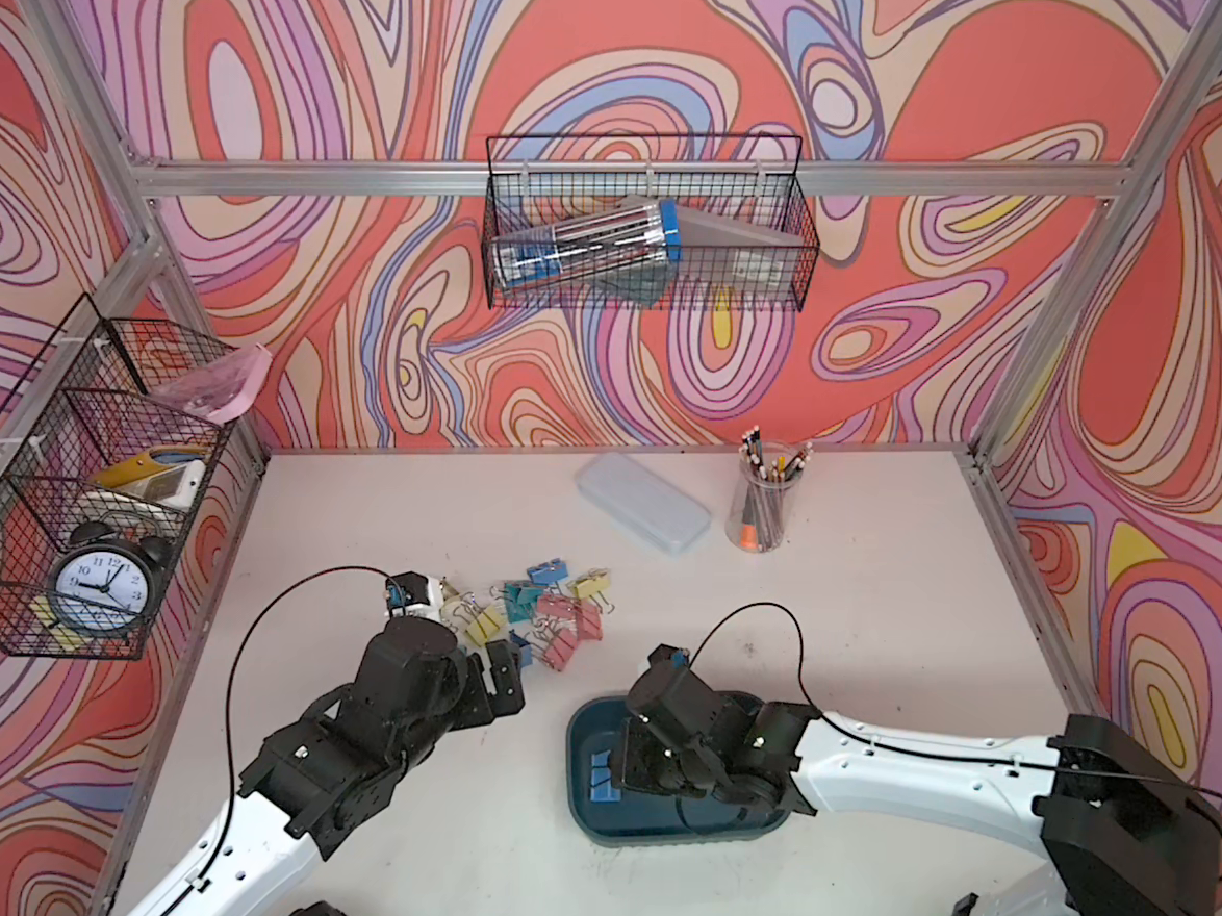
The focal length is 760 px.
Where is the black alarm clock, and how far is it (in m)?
(102, 586), 0.687 m
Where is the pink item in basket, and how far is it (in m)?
(220, 390), 0.785 m
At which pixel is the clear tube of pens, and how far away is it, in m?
(650, 234), 0.794 m
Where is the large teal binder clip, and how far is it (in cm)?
(520, 601), 101.5 cm
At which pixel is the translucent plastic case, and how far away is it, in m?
(648, 504), 1.138 m
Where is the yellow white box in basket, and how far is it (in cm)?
(174, 476), 75.5 cm
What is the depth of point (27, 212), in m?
0.764
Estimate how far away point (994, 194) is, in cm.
95.7
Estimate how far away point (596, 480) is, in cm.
118.2
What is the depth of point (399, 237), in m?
0.992
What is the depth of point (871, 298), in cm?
106.6
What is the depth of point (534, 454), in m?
1.257
